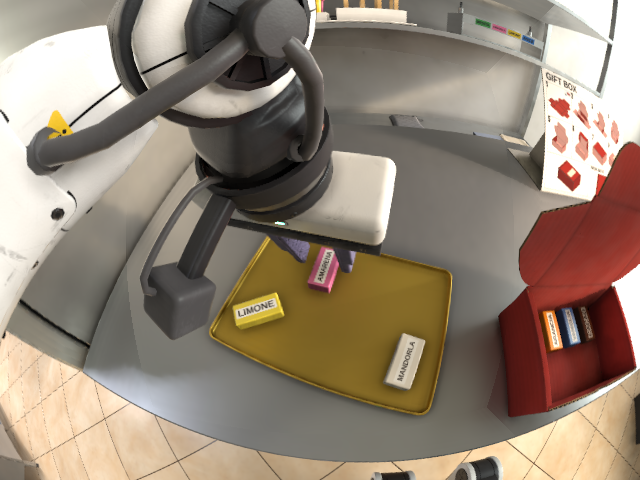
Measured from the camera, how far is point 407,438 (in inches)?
7.26

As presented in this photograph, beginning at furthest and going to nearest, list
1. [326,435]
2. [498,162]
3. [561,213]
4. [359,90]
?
[359,90]
[498,162]
[326,435]
[561,213]

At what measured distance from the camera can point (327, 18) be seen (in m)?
0.457

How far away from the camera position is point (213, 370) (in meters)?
0.246

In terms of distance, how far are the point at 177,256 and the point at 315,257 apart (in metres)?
0.231

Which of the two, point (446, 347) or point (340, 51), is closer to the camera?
point (446, 347)

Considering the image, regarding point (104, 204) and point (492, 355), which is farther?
point (104, 204)

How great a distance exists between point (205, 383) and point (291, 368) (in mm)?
107

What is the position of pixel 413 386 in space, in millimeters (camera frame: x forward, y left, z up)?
(219, -100, -156)

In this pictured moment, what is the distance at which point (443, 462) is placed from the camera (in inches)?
25.06

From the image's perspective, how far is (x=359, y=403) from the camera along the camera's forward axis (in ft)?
0.711

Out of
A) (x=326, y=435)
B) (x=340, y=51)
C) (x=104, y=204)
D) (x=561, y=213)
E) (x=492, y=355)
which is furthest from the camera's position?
(x=340, y=51)

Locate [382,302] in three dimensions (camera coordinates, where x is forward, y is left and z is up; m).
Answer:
(0.288, -0.076, -0.076)

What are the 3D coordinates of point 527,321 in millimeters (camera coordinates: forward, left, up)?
(191, -225, -88)

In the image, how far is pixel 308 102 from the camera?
6.2cm

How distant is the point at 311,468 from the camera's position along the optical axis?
0.694 m

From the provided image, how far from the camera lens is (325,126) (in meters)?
0.100

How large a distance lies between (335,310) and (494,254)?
26.3 cm

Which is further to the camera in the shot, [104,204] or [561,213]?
[104,204]

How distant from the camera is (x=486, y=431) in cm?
16.9

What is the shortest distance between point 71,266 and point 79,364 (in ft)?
0.560

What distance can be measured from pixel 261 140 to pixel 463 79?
3.740ft

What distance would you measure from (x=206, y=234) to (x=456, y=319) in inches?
11.54
